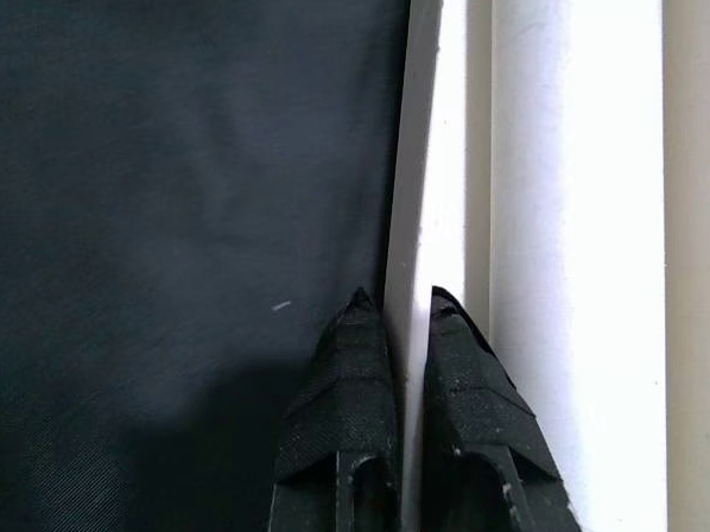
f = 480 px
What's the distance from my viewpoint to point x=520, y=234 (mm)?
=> 103
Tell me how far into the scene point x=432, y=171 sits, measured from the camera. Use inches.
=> 3.1
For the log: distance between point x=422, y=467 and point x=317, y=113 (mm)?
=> 95
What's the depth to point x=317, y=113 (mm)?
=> 131
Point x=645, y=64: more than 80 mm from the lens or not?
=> Yep.
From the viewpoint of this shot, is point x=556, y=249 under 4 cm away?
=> Nope.
